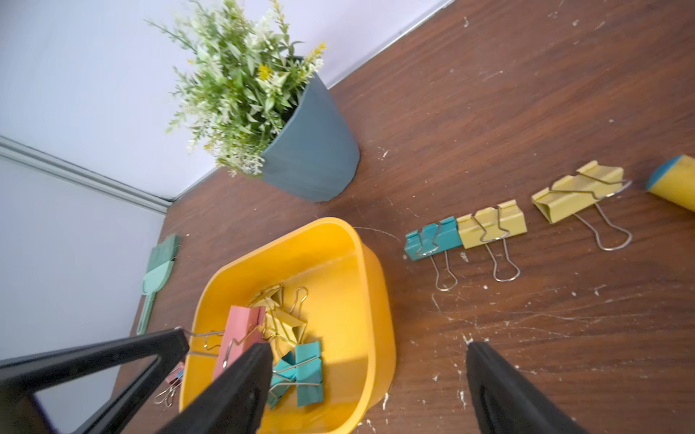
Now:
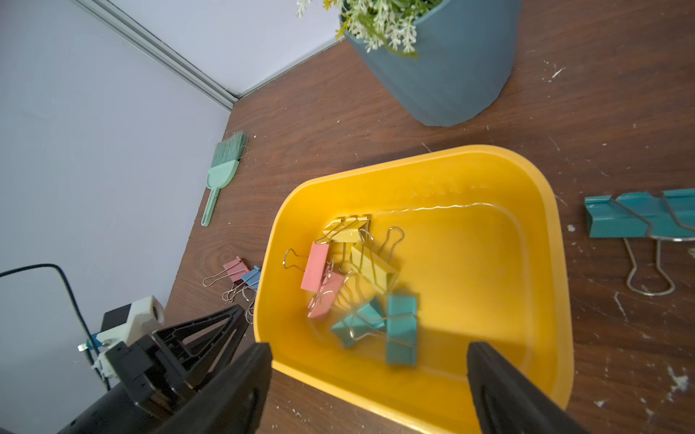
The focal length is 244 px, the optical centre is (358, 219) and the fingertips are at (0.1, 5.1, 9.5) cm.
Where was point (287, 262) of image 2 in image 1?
[209, 344]
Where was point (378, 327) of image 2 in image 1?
[293, 378]
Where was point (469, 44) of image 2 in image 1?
[306, 156]
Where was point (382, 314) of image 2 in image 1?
[292, 364]
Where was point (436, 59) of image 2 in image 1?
[288, 169]
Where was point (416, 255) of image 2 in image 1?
[316, 305]
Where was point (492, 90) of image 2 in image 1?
[347, 172]
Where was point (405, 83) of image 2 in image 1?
[279, 183]
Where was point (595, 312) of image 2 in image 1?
[424, 311]
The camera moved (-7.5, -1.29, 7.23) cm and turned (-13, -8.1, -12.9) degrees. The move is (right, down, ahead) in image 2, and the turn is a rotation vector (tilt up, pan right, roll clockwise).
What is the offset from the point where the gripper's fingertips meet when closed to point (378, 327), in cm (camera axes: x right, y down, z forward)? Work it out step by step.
Same point in image 1: (293, 378)
Lens distortion: small
Corrected for the turn = (293, 378) rotated by (13, 8.1, 12.9) degrees = (310, 293)
Parallax in x = 310 - 378 = -68 px
Pixels from centre = 310 - 358 = -48 px
Depth = (focal length * move right - pixels from centre * move ahead) / parallax = (244 * (-7.5) - (-48) * 7.23) / (-68) = (-1830 - (-347.04)) / (-68) = -1482.96 / (-68) = 21.8 cm
Right of the camera ≈ 1.8 cm
Down from the camera ≈ 9.1 cm
Offset = (right, down, depth) - fingertips = (1.8, 9.1, 21.8) - (0.1, 5.1, 9.5) = (1.7, 4.0, 12.3) cm
Is that point where the fingertips would close? no
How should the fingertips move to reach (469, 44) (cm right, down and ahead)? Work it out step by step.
Same point in image 1: (306, 156)
Lens distortion: small
Corrected for the turn = (306, 156) rotated by (13, 8.1, 12.9) degrees = (361, 87)
Parallax in x = 361 - 469 = -108 px
Pixels from centre = 361 - 358 = 3 px
Depth = (focal length * move right - pixels from centre * move ahead) / parallax = (244 * (-7.5) - 3 * 7.23) / (-108) = (-1830 - 21.69) / (-108) = -1851.69 / (-108) = 17.1 cm
Right of the camera ≈ 7.7 cm
Down from the camera ≈ -11.5 cm
Offset = (right, down, depth) - fingertips = (7.7, -11.5, 17.1) - (0.1, 5.1, 9.5) = (7.6, -16.6, 7.6) cm
Is that point where the fingertips would close? no
